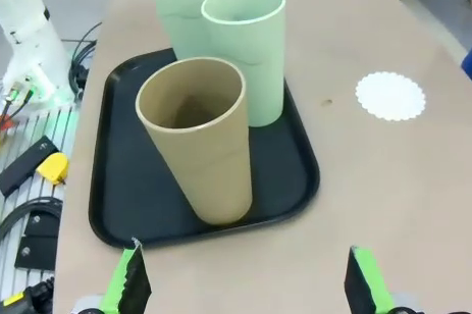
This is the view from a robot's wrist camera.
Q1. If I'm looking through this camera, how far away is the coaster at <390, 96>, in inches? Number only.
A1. 18.4

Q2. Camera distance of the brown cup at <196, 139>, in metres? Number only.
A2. 0.257

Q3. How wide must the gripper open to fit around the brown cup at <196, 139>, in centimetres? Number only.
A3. 7.4

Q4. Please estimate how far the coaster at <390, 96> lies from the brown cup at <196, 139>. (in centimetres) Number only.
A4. 32.2

